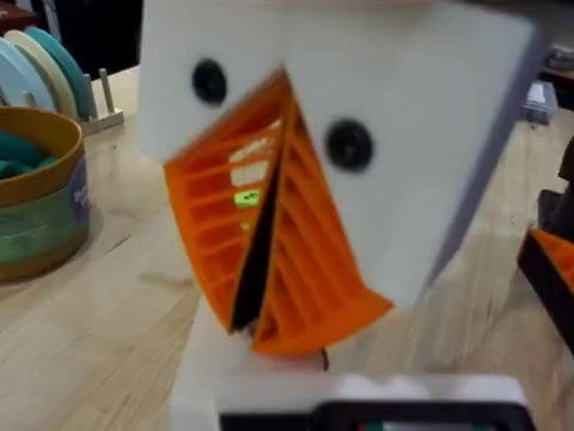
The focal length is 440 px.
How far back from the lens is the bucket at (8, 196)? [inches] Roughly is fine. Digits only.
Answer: 13
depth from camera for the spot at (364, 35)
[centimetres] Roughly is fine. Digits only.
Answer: 9
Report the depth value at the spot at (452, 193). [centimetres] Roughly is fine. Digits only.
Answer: 9
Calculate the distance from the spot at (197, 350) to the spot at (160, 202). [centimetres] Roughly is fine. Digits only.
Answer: 35
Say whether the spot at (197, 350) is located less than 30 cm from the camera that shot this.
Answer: Yes
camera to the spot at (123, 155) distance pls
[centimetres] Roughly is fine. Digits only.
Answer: 56
